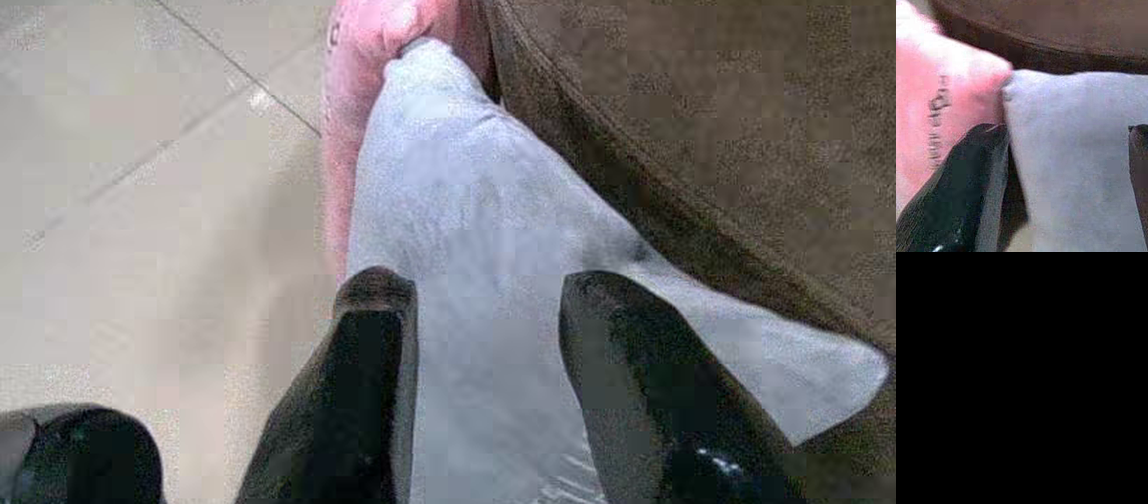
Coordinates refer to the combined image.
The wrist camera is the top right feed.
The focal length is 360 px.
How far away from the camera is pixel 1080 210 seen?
1.163ft

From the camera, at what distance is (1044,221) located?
1.278 ft

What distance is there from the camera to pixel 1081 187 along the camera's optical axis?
34.7 cm

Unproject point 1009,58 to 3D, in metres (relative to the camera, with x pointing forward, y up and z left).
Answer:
(0.412, 0.078, 0.014)

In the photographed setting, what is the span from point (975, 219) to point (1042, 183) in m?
0.312

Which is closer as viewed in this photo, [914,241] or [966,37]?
[914,241]

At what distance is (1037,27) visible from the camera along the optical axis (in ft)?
1.245

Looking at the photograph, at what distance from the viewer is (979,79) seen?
37.7 cm

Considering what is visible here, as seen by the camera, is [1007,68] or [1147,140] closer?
[1147,140]

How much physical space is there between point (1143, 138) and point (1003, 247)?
21.38 inches

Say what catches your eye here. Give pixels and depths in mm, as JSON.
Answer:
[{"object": "grey pillow", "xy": [1080, 182], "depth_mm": 345}]

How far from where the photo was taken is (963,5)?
0.434 m

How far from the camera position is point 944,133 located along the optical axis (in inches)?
15.86

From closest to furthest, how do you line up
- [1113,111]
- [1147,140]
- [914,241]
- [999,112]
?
[914,241] < [1147,140] < [1113,111] < [999,112]

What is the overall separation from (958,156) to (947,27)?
1.383 ft

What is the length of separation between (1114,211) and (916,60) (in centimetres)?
28.0

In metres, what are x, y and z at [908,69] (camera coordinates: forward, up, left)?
(0.433, 0.068, 0.136)

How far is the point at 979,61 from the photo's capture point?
15.26 inches
